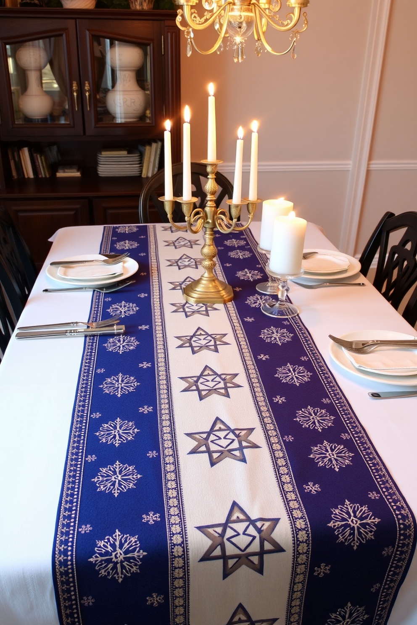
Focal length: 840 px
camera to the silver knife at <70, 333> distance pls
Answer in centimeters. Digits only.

188.1

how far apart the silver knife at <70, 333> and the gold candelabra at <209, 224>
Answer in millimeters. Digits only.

431

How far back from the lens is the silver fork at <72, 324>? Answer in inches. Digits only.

75.3

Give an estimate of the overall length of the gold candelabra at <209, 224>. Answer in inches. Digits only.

13.7

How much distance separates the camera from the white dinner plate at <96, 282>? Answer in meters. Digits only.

2.118

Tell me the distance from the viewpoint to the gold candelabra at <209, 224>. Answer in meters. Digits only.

2.025

